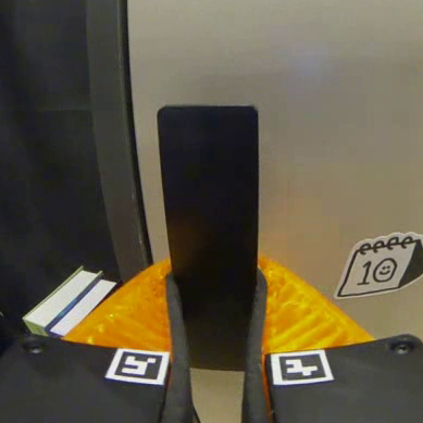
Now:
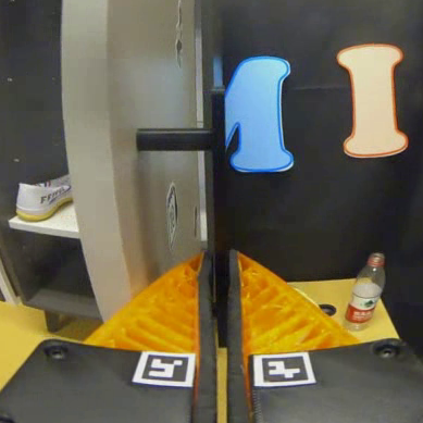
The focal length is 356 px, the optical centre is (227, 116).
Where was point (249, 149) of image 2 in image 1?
out of view
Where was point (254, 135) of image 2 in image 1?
out of view
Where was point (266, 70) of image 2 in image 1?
out of view
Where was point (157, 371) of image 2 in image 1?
on the gripper
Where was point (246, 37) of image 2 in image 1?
out of view
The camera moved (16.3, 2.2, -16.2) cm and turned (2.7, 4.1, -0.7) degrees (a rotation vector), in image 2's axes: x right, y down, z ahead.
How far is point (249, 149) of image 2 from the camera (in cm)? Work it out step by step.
Match in image 1: out of view, so can't triangulate
Estimated depth ~ 38.6 cm
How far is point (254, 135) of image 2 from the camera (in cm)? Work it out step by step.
Match in image 1: out of view, so can't triangulate
Estimated depth ~ 38.5 cm
